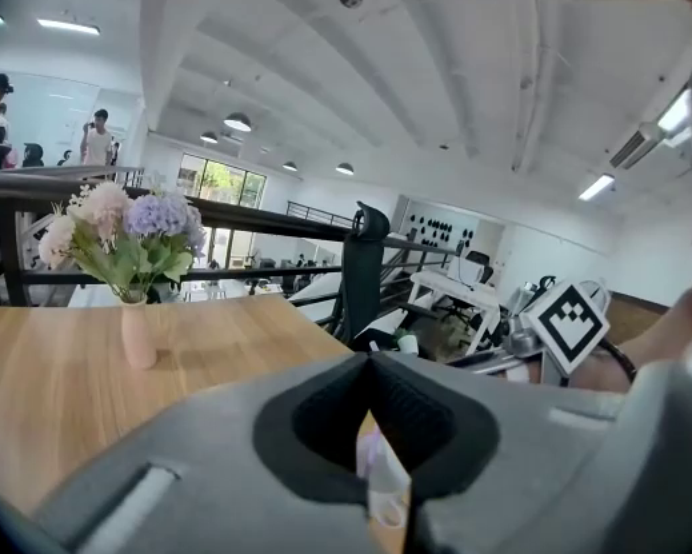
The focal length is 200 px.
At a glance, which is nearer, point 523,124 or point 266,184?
point 523,124

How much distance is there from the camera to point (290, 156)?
640.0 centimetres

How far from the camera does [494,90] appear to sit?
70.18 inches

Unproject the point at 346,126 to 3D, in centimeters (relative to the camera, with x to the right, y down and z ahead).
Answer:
(-9.2, -425.2, 481.0)

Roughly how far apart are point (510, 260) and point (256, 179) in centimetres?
844.0

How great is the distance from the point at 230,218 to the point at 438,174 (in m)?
5.627

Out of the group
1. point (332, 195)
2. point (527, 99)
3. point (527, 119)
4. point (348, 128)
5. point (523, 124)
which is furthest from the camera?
point (332, 195)

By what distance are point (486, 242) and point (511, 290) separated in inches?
72.01

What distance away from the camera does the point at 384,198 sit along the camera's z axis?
5.608 m

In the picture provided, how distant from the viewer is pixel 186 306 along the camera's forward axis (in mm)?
480

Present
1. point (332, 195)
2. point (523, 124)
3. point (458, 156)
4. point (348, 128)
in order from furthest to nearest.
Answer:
1. point (332, 195)
2. point (348, 128)
3. point (458, 156)
4. point (523, 124)

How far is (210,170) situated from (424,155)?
6.817 meters

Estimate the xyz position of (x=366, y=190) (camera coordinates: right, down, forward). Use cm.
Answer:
(59.0, -270.0, 587.8)

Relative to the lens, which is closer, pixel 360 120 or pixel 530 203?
pixel 530 203

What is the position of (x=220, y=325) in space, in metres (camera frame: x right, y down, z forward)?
(-0.315, 0.124, 0.471)

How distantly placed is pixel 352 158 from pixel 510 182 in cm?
477.4

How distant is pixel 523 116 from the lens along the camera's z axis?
1.776m

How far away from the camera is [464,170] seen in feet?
14.039

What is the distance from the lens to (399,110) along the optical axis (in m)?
3.439

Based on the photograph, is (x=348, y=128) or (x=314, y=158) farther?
(x=314, y=158)

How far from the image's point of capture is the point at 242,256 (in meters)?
8.018

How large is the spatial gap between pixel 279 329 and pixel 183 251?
1.084 ft

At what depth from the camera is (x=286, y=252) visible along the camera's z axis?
7.658 m
